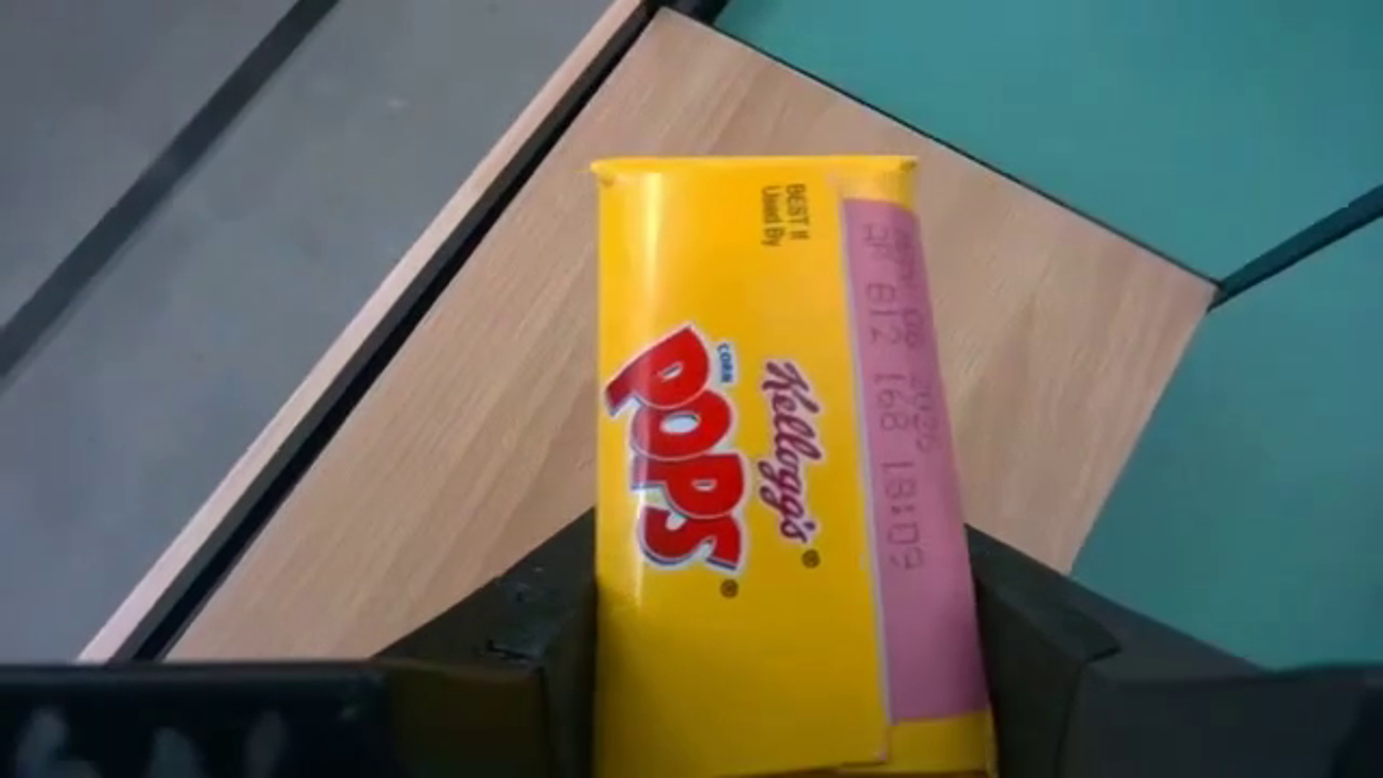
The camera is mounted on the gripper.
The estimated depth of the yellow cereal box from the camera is 70 millimetres.
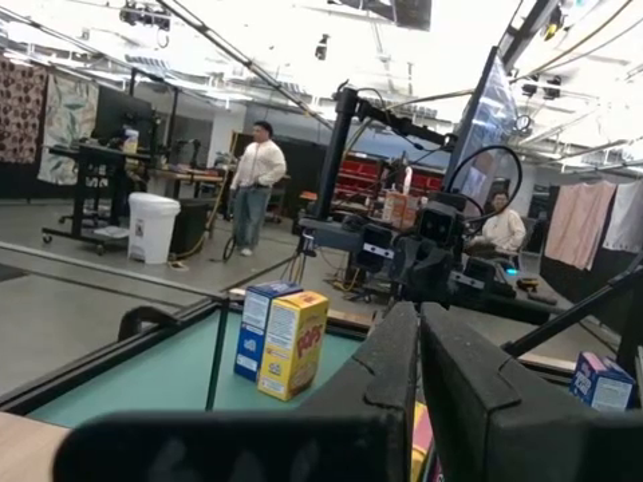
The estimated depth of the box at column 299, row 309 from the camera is 520 millimetres.
